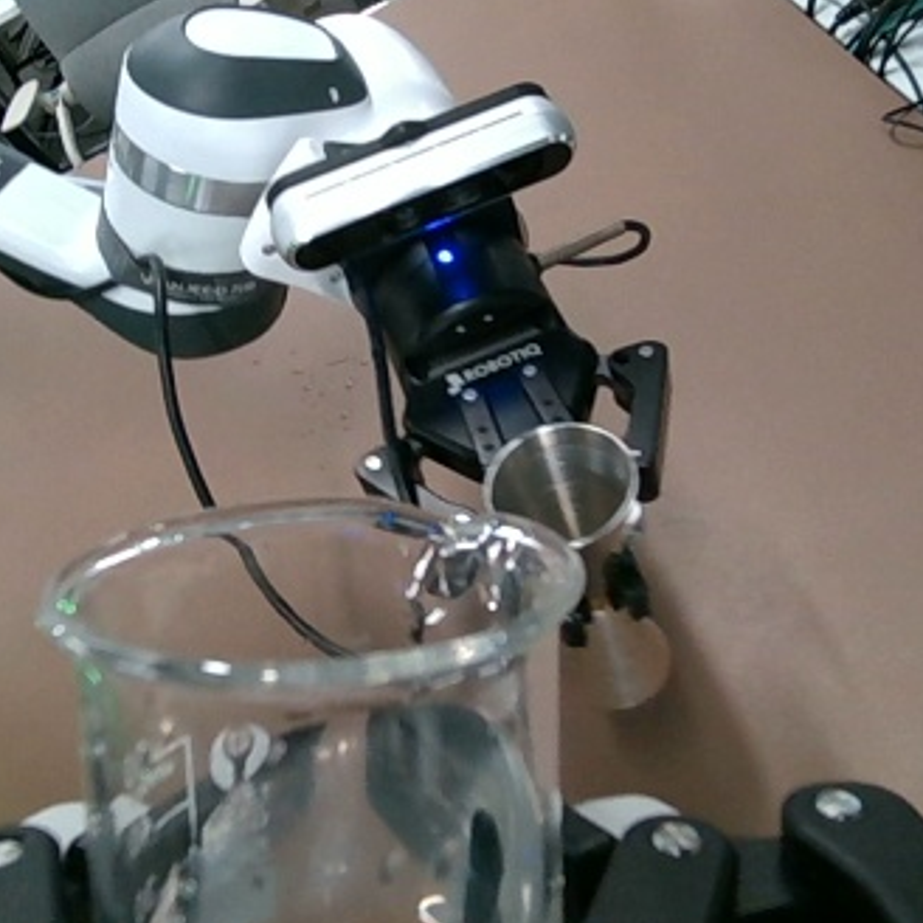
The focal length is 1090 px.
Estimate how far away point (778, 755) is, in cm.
50.6
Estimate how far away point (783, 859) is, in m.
0.105
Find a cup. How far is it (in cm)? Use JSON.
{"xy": [325, 811], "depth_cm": 10.6}
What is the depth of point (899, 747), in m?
0.486
